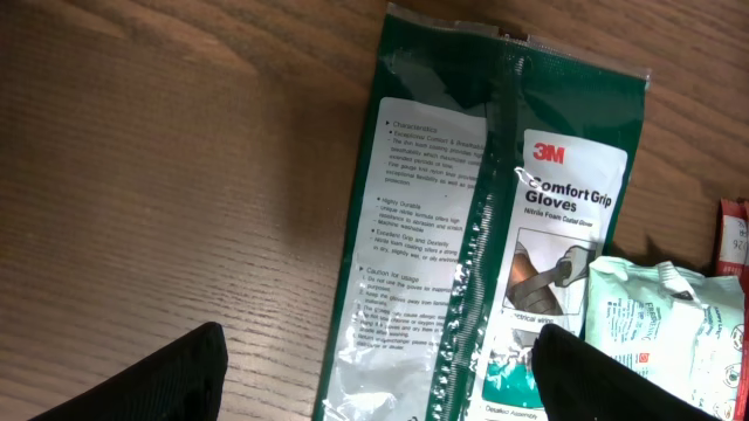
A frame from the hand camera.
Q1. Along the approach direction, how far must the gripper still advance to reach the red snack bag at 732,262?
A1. Around 0.100m

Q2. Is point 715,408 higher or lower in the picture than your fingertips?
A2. Lower

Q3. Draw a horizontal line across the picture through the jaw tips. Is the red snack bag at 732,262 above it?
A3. Yes

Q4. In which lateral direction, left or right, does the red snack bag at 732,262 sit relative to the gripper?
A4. Right

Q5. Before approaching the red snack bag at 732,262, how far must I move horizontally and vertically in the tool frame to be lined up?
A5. Right by 0.192m, down by 0.042m

